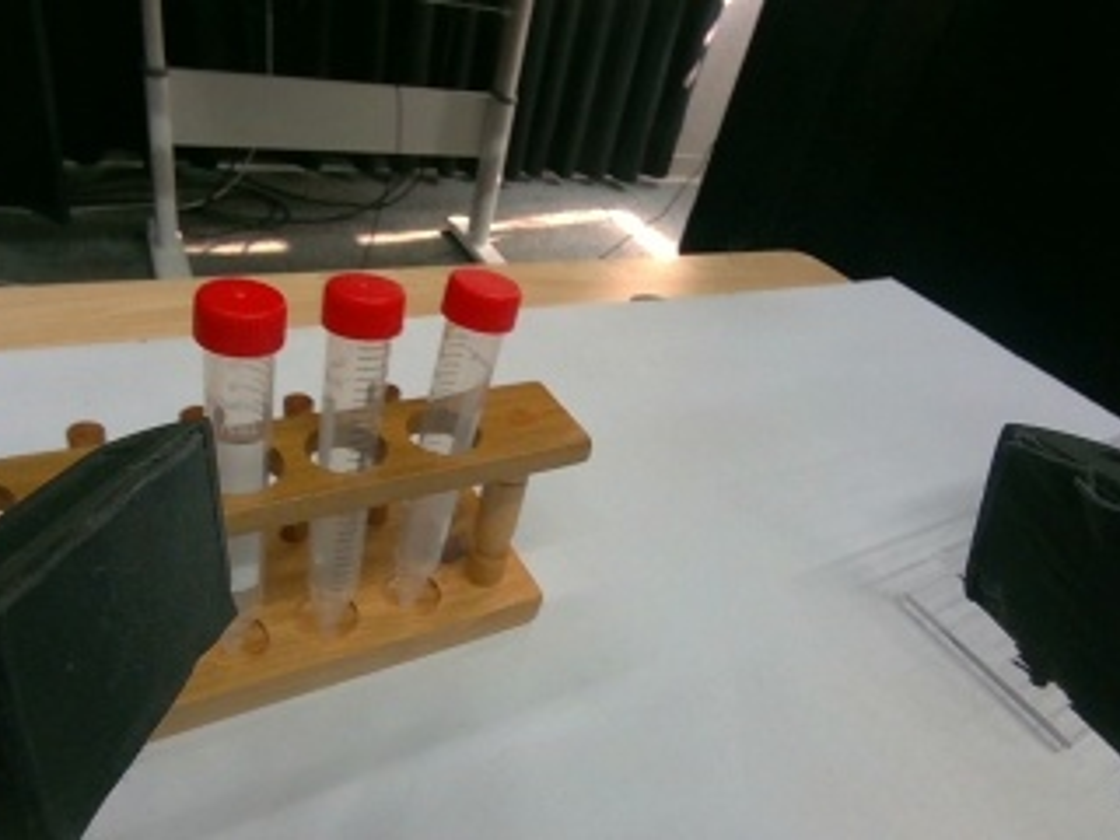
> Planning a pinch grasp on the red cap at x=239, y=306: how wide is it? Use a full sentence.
In reality, the red cap at x=239, y=306 is 2.0 cm wide.
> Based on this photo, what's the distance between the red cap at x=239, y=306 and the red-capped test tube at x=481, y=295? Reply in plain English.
Straight-line distance, the red cap at x=239, y=306 to the red-capped test tube at x=481, y=295: 6.1 cm.
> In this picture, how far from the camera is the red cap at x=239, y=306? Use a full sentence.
The estimated depth of the red cap at x=239, y=306 from the camera is 17.4 cm.
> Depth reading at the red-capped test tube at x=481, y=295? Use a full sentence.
The distance between the camera and the red-capped test tube at x=481, y=295 comes out to 20.2 cm.
